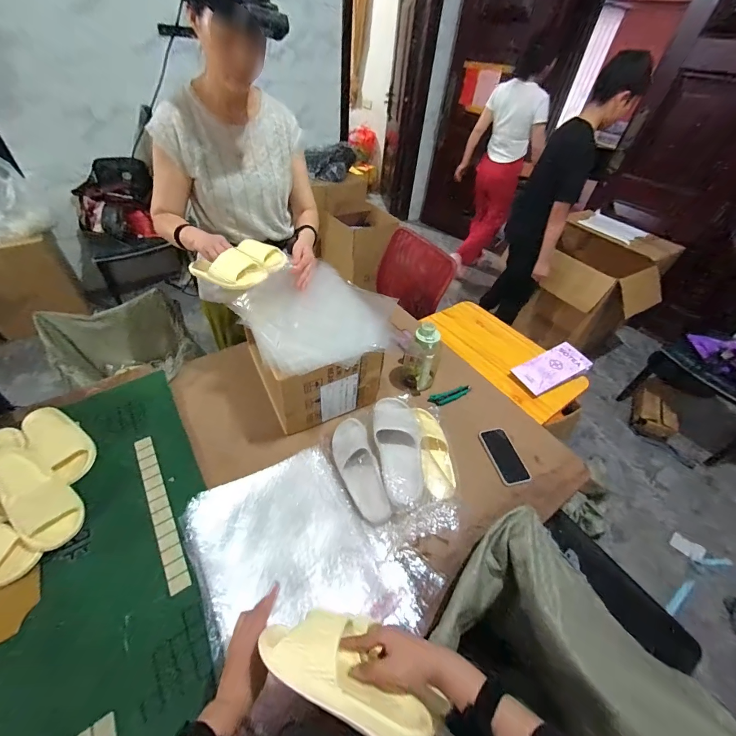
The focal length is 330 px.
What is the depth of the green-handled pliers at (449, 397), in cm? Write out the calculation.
Opposite edges: (427, 401), (471, 389)
Actual size across the view ≈ 14.1 cm
Size in pixels = √((471 - 427)² + (401 - 389)²) = 46 px
Depth = focal length · actual size / size in pixels = 330 · 14.1 / 46 = 101.2 cm
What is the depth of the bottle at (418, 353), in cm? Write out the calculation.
Opposite edges: (431, 322), (412, 391)
Actual size across the view ≈ 21.7 cm
Size in pixels = √((431 - 412)² + (391 - 322)²) = 72 px
Depth = focal length · actual size / size in pixels = 330 · 21.7 / 72 = 99.5 cm
